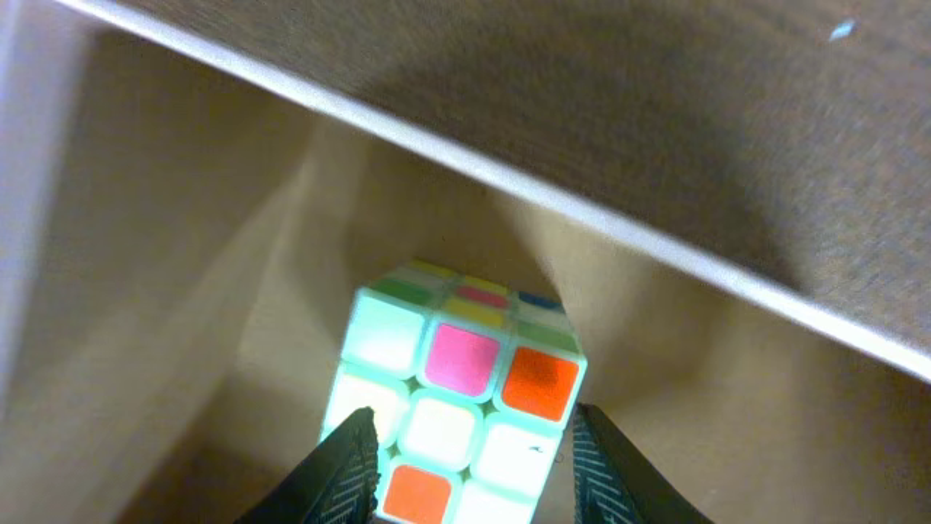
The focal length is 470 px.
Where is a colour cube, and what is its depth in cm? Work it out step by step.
Location: (463, 363)
Edge pixels: (338, 370), (560, 436)
Apparent span = sqrt((560 - 338)**2 + (436 - 370)**2) = 232 px
True span ~ 5.5 cm
Depth = focal length * true span / apparent span = 470 * 5.5 / 232 = 11.1 cm
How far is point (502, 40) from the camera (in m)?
0.157
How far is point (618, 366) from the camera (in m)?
0.167
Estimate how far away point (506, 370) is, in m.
0.111
